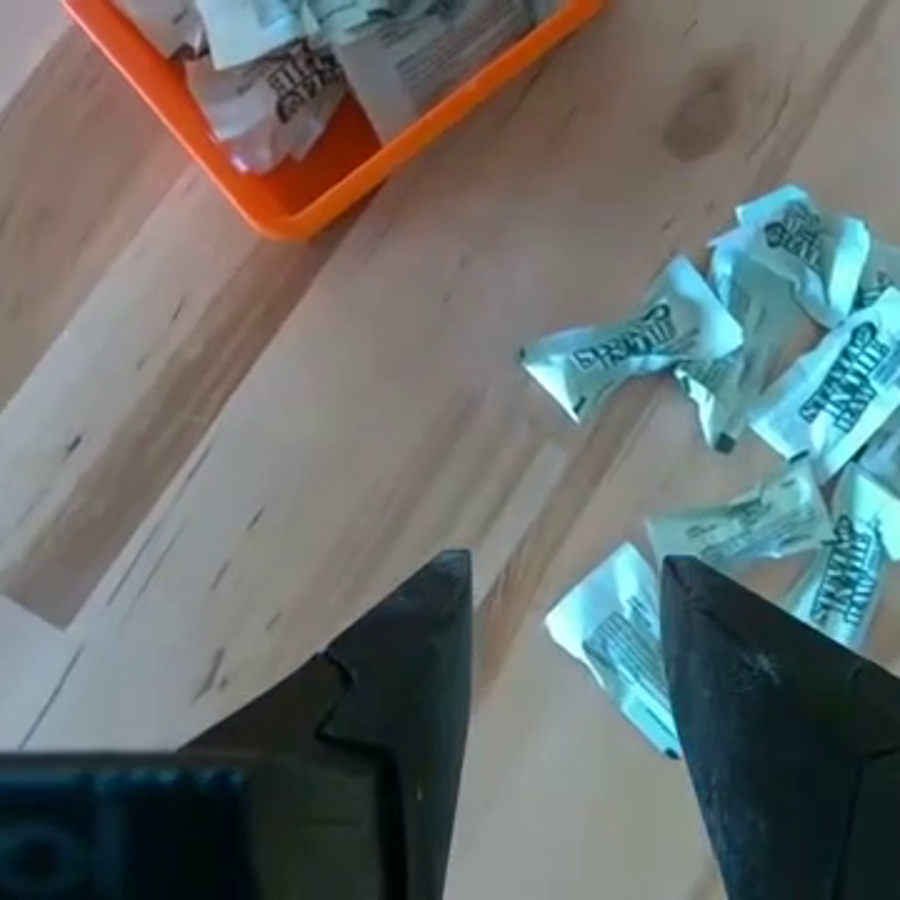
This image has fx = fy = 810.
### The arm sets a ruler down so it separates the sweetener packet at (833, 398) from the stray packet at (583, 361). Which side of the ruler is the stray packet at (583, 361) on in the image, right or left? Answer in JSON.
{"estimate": "left"}

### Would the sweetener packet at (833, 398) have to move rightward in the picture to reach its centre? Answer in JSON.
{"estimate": "no"}

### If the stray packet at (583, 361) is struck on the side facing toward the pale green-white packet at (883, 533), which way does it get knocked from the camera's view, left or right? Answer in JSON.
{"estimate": "left"}

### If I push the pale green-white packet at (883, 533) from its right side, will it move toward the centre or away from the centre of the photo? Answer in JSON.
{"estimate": "toward the centre"}

